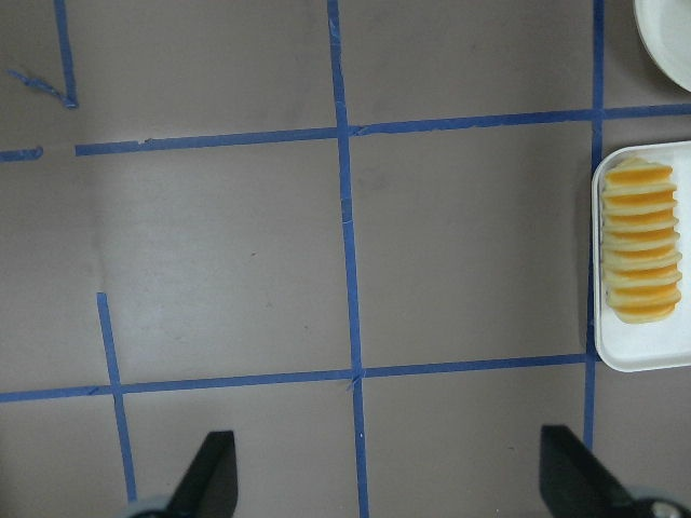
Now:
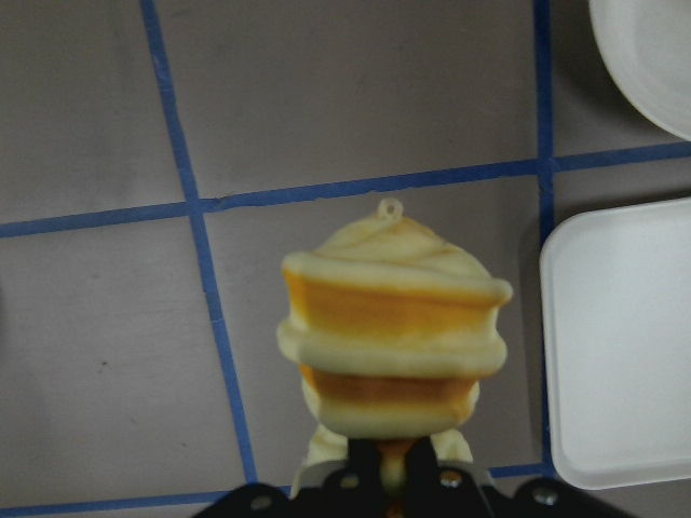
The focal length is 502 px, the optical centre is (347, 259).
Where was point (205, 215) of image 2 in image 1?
[350, 138]
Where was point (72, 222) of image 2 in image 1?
[250, 138]
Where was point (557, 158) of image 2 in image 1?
[605, 109]
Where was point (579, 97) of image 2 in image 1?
[622, 67]
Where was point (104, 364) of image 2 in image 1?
[254, 254]
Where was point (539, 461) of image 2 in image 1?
[584, 351]
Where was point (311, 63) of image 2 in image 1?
[439, 32]
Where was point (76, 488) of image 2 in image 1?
[212, 363]
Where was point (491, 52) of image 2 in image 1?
[564, 32]
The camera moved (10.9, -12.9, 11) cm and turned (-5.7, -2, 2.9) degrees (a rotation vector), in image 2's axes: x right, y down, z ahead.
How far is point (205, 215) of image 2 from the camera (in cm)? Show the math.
In image 1: (350, 138)
Lens distortion: small
Without the rotation = (350, 138) rotated by (5.7, 2, -2.9) degrees = (360, 83)
Shift in x = 360 - 205 = 155 px
Pixels from centre = 360 - 347 = 13 px
Depth = (focal length * move right - pixels from centre * move ahead) / shift = (502 * 10.9 - 13 * 11) / 155 = (5471.8 - 143) / 155 = 5328.8 / 155 = 34.4 cm
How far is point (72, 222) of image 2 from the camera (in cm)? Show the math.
In image 1: (250, 138)
Lens distortion: small
Without the rotation = (250, 138) rotated by (5.7, 2, -2.9) degrees = (258, 89)
Shift in x = 258 - 72 = 186 px
Pixels from centre = 258 - 347 = -89 px
Depth = (focal length * move right - pixels from centre * move ahead) / shift = (502 * 10.9 - (-89) * 11) / 186 = (5471.8 - (-979)) / 186 = 6450.8 / 186 = 34.7 cm
